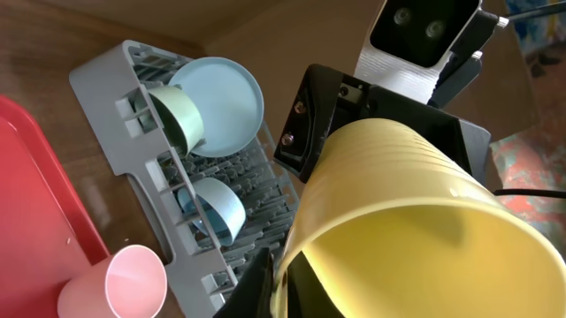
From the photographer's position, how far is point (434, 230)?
0.10 m

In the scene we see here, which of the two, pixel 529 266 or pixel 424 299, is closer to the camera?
pixel 529 266

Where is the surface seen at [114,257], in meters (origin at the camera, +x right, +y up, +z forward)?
(-0.163, -0.094, 0.274)

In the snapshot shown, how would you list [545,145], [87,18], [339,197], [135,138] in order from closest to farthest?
[339,197], [135,138], [87,18], [545,145]

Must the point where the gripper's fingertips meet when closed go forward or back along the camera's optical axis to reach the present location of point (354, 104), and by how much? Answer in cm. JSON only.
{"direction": "forward", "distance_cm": 8.5}

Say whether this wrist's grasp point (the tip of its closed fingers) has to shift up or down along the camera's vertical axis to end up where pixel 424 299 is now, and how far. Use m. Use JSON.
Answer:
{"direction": "down", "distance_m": 0.018}

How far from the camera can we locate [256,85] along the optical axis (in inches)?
20.60

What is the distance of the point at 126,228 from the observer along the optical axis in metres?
0.40

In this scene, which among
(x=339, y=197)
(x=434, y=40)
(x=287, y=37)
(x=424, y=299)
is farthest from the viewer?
(x=287, y=37)

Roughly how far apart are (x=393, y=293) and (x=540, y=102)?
8.806 feet

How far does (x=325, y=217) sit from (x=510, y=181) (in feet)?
9.01

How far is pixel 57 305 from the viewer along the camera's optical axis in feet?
0.94

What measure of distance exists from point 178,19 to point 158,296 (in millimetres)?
605

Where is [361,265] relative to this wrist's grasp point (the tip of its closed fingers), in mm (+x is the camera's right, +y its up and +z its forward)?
(33, -10, 23)

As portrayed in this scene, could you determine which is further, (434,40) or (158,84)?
(158,84)

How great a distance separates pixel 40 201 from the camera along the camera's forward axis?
31.0 cm

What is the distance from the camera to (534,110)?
2.536 ft

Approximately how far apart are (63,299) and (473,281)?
13.95 inches

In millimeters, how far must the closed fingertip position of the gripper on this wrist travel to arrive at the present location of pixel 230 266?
378

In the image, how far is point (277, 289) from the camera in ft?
0.25

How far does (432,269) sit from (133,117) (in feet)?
1.33

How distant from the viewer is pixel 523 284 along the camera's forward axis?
78 millimetres

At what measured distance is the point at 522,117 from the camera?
78.1 centimetres

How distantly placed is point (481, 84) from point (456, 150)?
2.633 ft

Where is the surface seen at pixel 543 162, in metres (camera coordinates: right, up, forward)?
(1.919, -0.015, 2.093)

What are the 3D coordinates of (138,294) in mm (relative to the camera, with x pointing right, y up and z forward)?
(-161, -149, 315)
